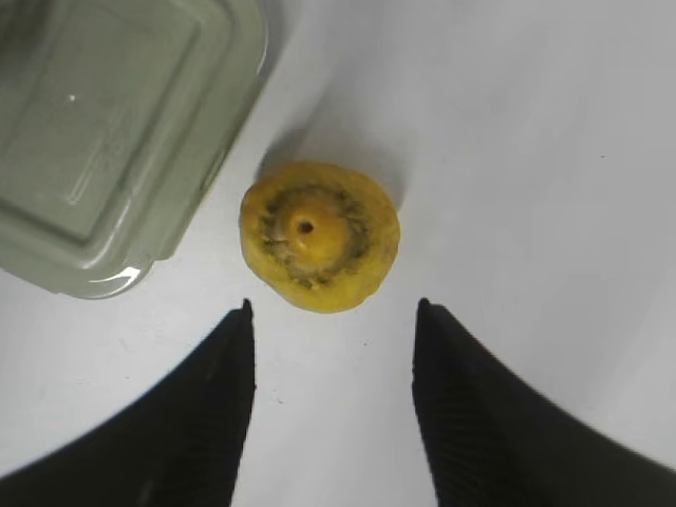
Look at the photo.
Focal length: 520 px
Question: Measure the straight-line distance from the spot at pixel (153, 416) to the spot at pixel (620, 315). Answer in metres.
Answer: around 0.313 metres

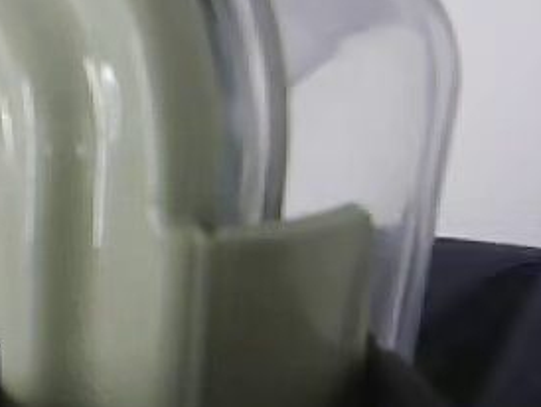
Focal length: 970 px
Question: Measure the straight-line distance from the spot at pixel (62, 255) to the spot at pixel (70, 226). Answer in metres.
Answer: around 0.003 metres

